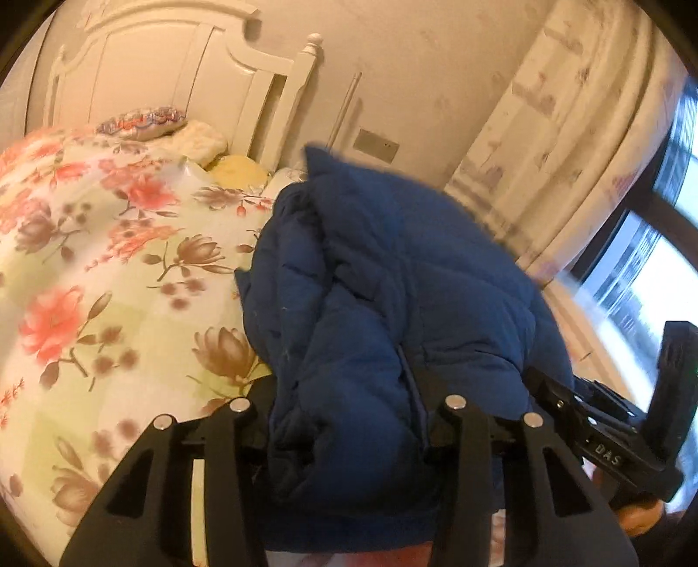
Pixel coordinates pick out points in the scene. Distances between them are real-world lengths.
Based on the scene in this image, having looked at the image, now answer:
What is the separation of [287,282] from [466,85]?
1.174 meters

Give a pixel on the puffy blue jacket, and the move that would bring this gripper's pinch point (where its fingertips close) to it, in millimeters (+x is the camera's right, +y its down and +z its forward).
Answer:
[393,279], offset (23, -38, 8)

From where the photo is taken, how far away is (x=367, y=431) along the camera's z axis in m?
0.079

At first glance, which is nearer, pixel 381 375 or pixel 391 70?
pixel 381 375

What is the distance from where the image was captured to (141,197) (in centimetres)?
26.0

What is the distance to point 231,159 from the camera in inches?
33.18

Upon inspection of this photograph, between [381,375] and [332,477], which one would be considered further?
[381,375]

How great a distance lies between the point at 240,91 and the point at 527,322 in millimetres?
1101

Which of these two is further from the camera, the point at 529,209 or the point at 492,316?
the point at 529,209

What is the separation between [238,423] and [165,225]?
0.287 m

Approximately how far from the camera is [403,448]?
0.080 meters

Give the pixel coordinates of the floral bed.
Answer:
[109, 271]

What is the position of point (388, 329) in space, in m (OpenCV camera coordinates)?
(0.018, 0.020, 0.120)

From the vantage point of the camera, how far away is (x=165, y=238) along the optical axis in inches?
9.54

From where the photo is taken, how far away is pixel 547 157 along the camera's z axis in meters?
0.566

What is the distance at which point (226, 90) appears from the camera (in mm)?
742

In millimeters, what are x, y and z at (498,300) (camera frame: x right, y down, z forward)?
(97, 9, 155)

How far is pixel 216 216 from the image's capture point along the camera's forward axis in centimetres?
30.7

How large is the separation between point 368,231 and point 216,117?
105.3 cm
